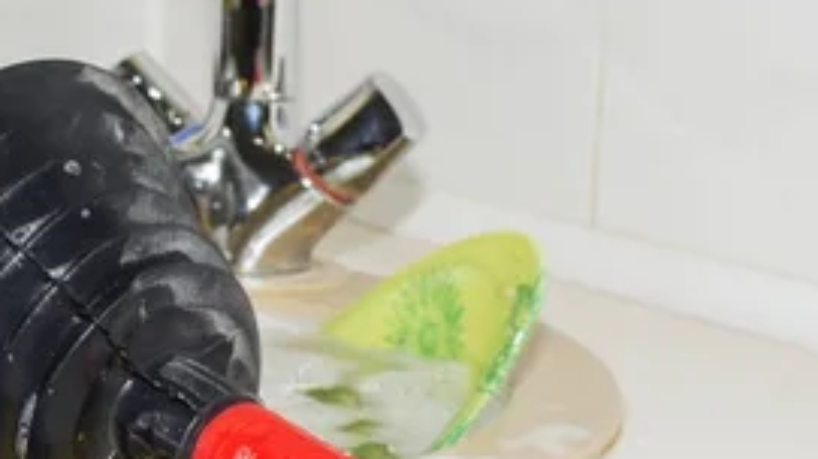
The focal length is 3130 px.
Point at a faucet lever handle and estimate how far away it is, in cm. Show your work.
Pixel: (360, 137)
Edges: (315, 185), (405, 92)
Size in pixels = √((405 - 315)² + (185 - 92)²) = 129 px
Real size ≈ 4.7 cm
Distance from the camera = focal length · real size / size in pixels = 3130 · 4.7 / 129 = 114.0 cm
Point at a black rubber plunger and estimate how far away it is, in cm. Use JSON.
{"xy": [170, 415], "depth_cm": 84.7}
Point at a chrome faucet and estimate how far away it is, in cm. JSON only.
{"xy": [255, 4], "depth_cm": 113.8}
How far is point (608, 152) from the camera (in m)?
1.15
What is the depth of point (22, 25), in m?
1.30
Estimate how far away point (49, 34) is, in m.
1.32
